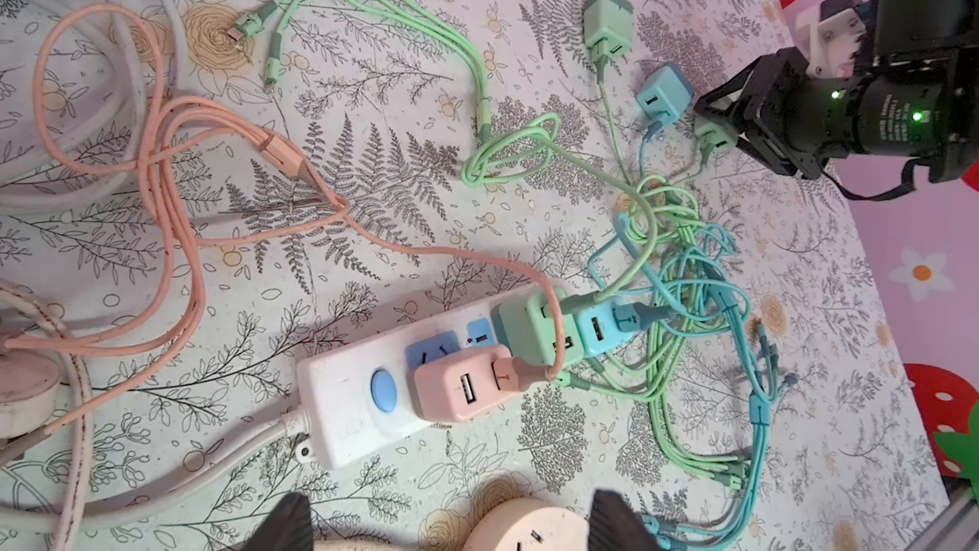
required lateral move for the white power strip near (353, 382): left
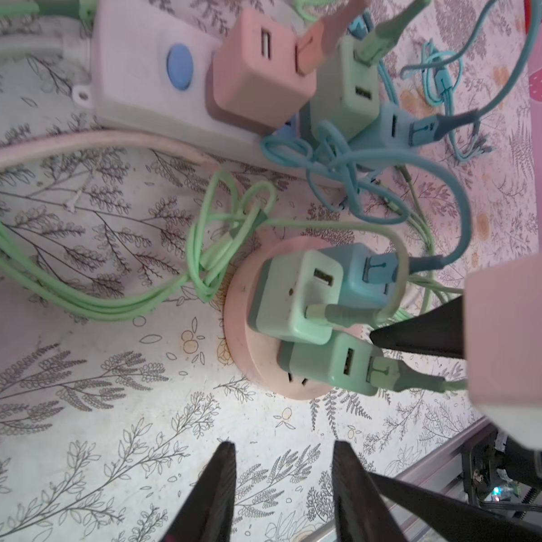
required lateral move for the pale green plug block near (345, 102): right
